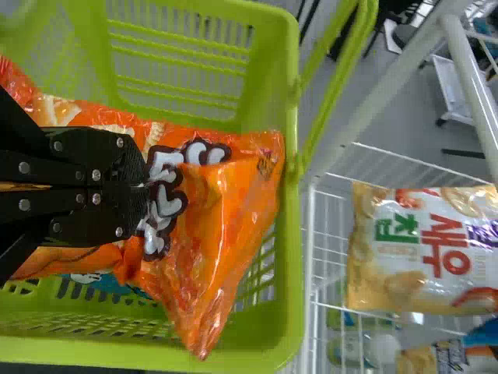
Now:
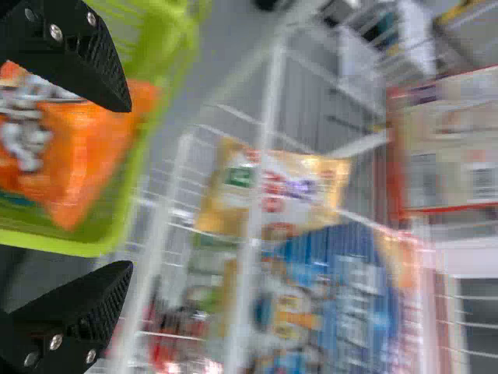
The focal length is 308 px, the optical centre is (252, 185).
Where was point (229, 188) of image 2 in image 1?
[384, 247]
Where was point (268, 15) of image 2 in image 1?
hidden
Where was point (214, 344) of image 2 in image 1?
out of view
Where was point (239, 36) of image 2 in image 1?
[325, 92]
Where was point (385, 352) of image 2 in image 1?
out of view
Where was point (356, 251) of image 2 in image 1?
out of view
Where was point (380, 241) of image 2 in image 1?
out of view
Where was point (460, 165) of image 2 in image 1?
out of view
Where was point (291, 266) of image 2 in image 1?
out of view
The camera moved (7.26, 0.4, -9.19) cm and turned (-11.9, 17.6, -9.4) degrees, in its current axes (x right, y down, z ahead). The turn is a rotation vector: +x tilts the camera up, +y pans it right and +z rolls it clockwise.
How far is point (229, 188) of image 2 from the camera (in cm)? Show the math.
Same point in image 1: (384, 247)
Lens distortion: small
Corrected for the turn = (384, 247) rotated by (11.9, -17.6, 9.4) degrees = (275, 191)
Shift in x = 275 - 229 = 46 px
Pixels from centre = 275 - 252 = 23 px
Depth = (focal length * move right - pixels from centre * move ahead) / shift = (308 * 7.26 - 23 * (-9.19)) / 46 = (2236.08 - (-211.37)) / 46 = 2447.45 / 46 = 53.2 cm
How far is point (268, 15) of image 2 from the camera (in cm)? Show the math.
Same point in image 1: hidden, so can't triangulate
Depth: about 186.6 cm
